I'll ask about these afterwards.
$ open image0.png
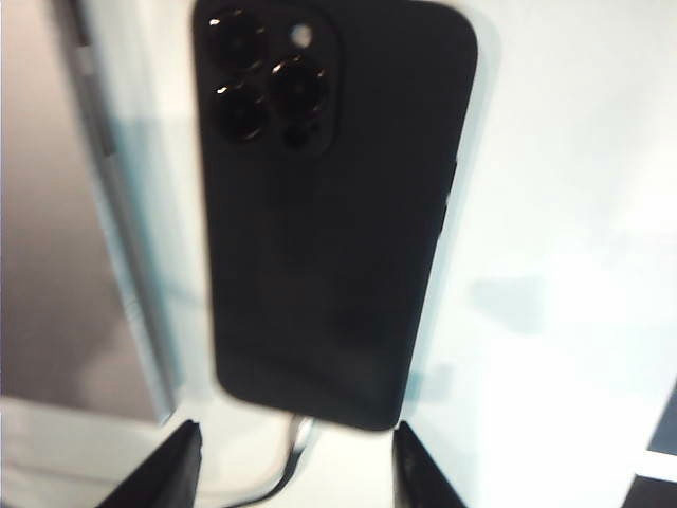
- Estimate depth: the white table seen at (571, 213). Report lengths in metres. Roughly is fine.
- 0.15 metres
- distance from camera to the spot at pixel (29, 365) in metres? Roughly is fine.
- 0.22 metres
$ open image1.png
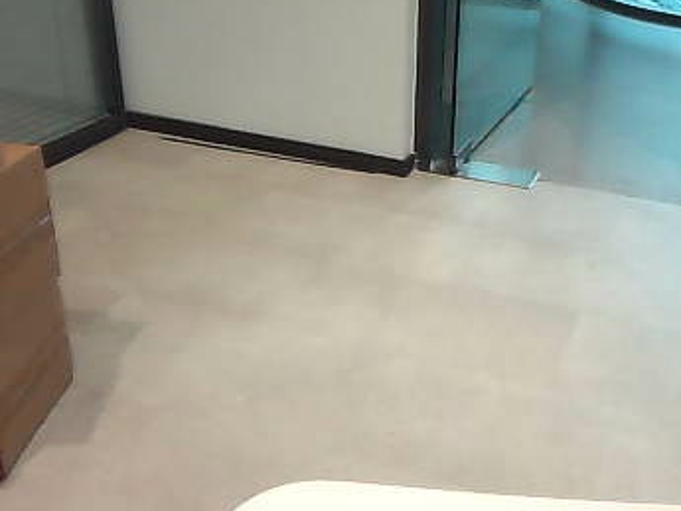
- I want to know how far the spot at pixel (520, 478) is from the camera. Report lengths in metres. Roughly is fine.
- 1.45 metres
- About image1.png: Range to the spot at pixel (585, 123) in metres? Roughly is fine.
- 3.02 metres
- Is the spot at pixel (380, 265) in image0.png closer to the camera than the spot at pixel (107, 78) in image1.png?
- yes
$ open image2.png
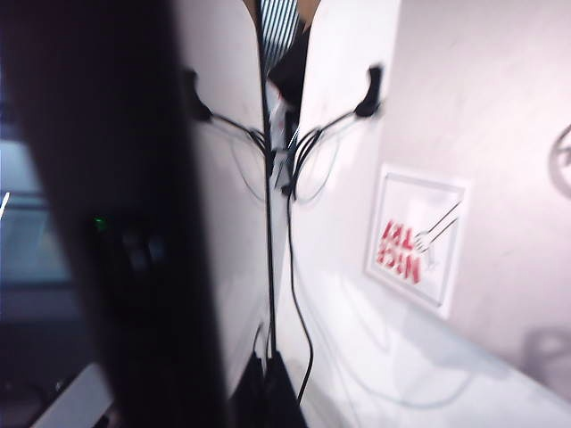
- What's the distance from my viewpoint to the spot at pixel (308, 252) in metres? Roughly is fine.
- 0.47 metres
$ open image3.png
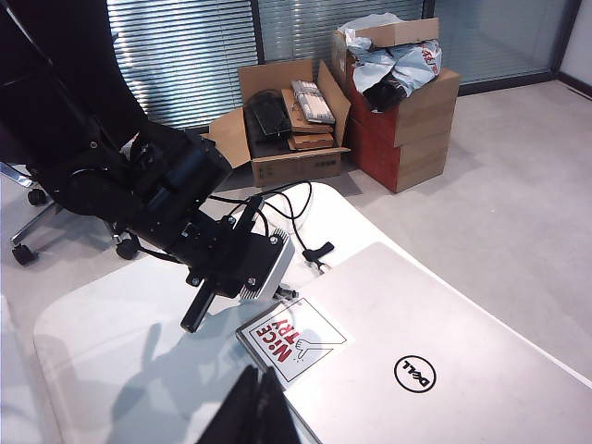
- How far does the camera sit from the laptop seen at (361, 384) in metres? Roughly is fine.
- 0.41 metres
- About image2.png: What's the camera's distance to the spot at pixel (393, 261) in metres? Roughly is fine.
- 0.30 metres
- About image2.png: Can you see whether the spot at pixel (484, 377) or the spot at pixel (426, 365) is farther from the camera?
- the spot at pixel (426, 365)
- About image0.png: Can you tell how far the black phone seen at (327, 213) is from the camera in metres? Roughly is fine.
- 0.15 metres
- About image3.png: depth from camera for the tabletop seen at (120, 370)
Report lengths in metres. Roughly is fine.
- 0.45 metres
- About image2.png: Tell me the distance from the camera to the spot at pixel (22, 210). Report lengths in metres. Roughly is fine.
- 3.21 metres
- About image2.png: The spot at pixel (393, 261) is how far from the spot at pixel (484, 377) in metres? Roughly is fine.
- 0.09 metres
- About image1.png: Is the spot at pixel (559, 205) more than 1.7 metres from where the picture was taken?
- yes
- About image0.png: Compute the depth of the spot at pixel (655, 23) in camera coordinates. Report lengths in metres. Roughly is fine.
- 0.12 metres
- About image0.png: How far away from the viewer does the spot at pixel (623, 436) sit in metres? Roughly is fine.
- 0.19 metres
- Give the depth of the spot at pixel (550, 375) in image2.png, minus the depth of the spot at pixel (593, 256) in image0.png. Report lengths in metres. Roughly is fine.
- 0.04 metres
